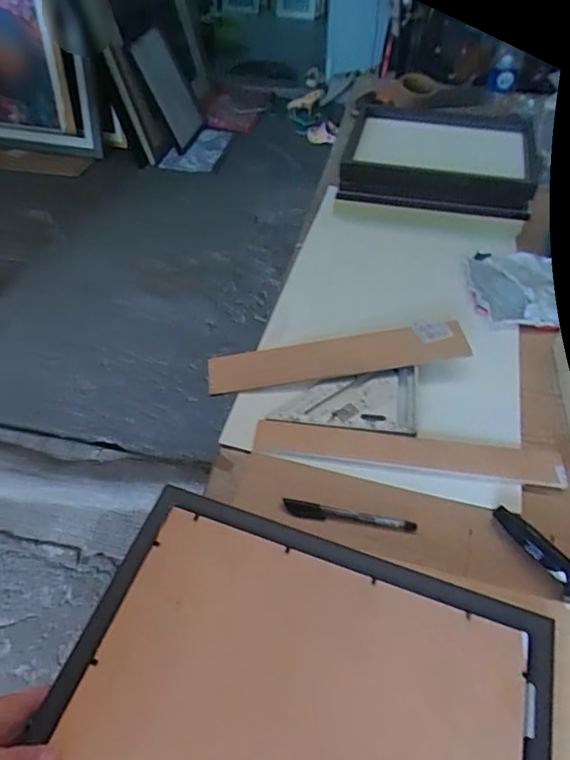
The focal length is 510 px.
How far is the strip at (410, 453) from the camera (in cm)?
59.7
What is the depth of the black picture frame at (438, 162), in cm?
95.4
